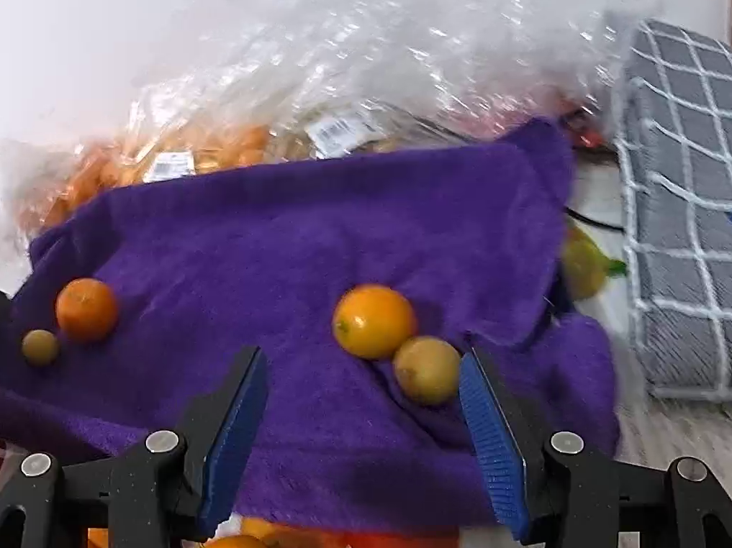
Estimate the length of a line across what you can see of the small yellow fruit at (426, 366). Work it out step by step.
Actual size ≈ 2.7 cm
Edges: (426, 336), (426, 405)
Apparent size = 405 − 336 = 69 px
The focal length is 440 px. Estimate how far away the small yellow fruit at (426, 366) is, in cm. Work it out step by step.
Depth = focal length × actual size / apparent size = 440 × 2.7 / 69 = 17.2 cm
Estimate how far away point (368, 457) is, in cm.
12.5
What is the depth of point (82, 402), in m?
0.20
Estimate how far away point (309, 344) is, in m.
0.21
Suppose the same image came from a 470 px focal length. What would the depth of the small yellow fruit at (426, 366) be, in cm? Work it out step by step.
Depth = focal length × actual size / apparent size = 470 × 2.7 / 69 = 18.4 cm
